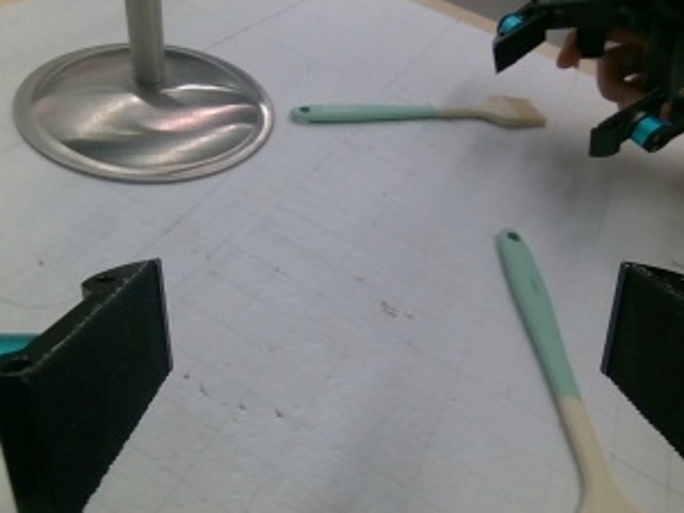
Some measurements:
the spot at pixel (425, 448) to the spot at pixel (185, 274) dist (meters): 0.129
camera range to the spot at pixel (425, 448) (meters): 0.195
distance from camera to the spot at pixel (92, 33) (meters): 0.348
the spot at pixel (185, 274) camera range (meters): 0.227
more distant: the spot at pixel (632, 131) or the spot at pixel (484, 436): spot at pixel (632, 131)
